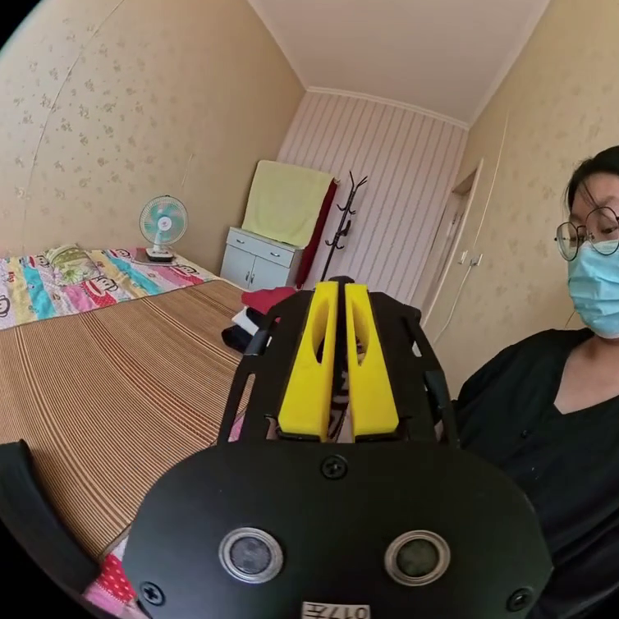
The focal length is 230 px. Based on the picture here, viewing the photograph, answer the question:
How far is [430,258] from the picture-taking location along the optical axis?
2313 millimetres

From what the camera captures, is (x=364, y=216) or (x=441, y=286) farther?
(x=364, y=216)

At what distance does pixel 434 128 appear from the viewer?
1957 millimetres

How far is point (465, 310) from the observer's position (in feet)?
3.389

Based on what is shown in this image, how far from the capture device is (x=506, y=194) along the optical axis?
802mm

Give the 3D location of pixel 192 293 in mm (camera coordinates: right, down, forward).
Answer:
(-672, -79, 1253)

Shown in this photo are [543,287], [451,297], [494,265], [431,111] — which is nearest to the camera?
[543,287]

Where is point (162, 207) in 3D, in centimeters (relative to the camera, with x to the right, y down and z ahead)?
(-103.9, -66.1, 133.9)

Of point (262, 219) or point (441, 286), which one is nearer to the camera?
point (441, 286)

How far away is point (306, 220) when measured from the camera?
2.331 m

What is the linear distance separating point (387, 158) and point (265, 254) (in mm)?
1794

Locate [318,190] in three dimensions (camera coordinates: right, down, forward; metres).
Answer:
(0.065, -1.233, 2.232)

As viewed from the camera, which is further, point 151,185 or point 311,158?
point 311,158

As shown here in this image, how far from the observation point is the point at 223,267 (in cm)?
257.6

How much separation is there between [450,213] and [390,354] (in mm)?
2785

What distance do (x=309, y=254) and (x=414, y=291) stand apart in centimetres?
128.4

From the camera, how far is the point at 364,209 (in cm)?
243.6

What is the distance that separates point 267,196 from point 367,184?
1.160 m

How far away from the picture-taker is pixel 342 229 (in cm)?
241.8

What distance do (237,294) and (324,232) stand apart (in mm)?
1459

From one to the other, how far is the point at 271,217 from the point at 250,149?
822 millimetres

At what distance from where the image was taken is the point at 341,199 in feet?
8.029

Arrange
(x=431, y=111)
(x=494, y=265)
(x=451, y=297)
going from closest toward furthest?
(x=494, y=265), (x=451, y=297), (x=431, y=111)
